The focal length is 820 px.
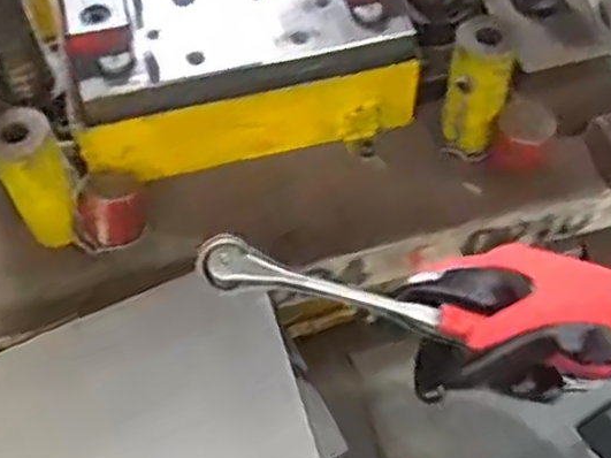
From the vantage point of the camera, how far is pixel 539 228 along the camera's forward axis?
1.933 ft

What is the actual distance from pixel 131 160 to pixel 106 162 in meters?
0.017

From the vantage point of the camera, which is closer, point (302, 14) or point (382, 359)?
point (302, 14)

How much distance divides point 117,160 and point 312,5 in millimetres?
170

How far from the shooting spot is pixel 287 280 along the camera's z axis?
1.409 ft

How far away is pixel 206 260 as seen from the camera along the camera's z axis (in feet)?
1.432

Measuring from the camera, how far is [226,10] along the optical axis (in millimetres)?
572

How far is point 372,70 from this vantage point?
56.6 centimetres

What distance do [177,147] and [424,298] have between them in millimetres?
224

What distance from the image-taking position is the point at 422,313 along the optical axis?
416 millimetres

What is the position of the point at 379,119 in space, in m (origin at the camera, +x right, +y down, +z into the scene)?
(0.054, -0.081, 0.606)

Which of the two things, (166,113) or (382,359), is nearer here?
(166,113)

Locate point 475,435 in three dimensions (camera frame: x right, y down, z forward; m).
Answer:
(0.129, 0.156, 0.613)

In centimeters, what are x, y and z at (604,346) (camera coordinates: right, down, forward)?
(14.3, 5.6, 38.6)

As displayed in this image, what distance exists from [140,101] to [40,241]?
116 mm

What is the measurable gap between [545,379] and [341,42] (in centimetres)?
26.3

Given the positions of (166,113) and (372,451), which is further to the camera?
(372,451)

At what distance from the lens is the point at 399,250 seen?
0.578 meters

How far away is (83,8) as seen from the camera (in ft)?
1.832

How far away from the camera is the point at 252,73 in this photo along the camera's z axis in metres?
0.551

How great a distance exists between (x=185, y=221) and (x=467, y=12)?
0.272 metres
